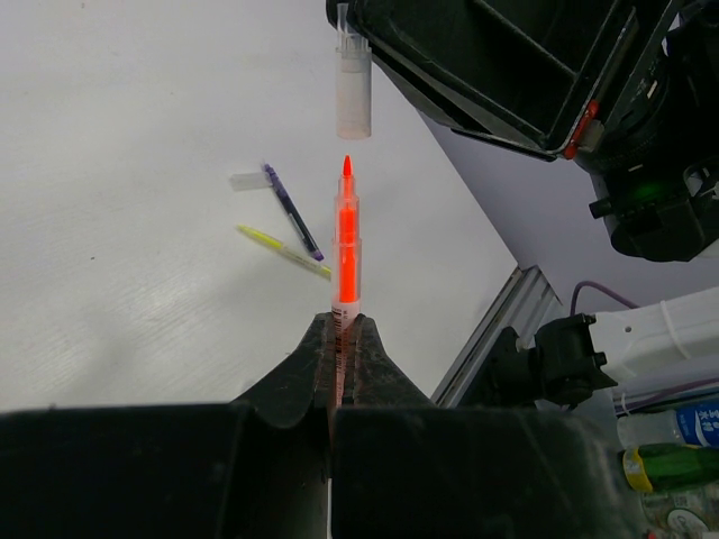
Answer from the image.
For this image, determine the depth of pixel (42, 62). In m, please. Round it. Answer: Around 0.35m.
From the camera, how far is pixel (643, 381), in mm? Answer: 771mm, roughly.
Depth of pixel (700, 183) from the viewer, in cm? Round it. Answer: Estimated at 23cm.
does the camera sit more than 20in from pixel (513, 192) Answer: Yes.
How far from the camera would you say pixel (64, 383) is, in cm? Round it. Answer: That's 27cm.
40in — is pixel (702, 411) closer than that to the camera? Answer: Yes.
